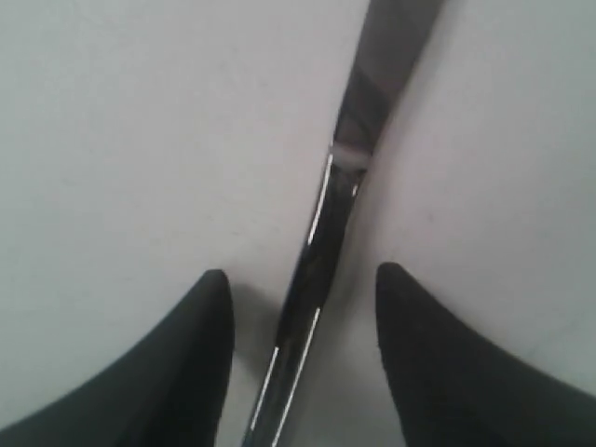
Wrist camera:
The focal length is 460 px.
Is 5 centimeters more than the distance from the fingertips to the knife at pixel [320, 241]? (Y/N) Y
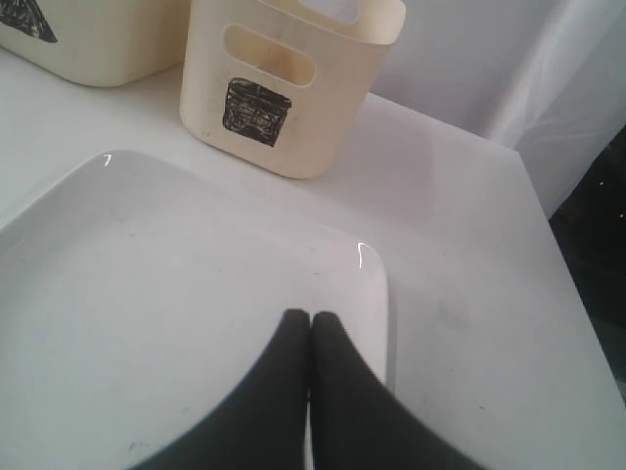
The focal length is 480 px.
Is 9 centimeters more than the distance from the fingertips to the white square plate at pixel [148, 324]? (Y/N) N
